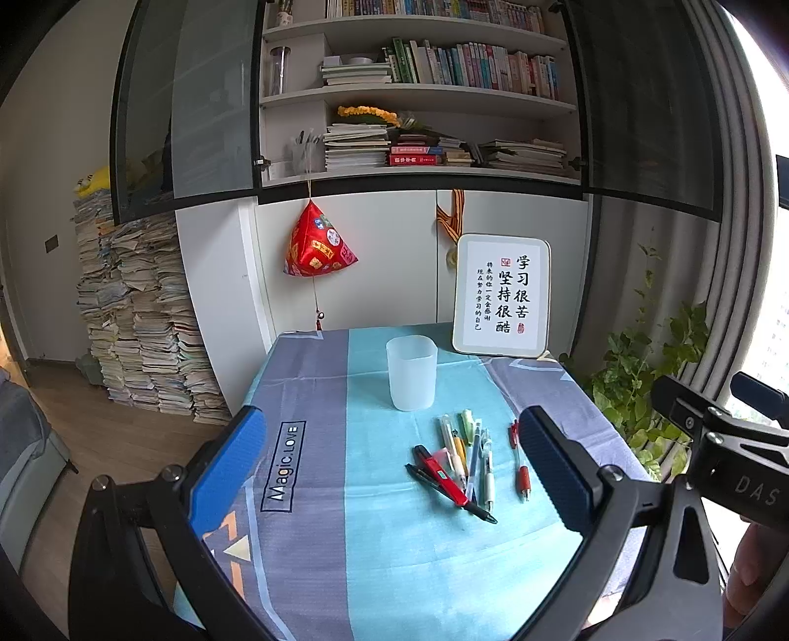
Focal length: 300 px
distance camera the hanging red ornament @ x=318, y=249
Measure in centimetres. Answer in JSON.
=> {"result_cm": 69.1}
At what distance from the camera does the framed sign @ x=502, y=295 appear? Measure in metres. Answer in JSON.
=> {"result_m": 0.562}
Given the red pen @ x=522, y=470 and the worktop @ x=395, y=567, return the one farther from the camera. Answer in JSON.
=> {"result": "red pen"}
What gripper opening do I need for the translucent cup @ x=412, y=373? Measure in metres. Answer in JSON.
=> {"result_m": 0.068}
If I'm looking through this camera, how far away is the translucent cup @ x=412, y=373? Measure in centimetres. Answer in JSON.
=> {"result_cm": 41.1}
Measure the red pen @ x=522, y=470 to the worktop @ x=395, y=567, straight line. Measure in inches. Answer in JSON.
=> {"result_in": 7.5}
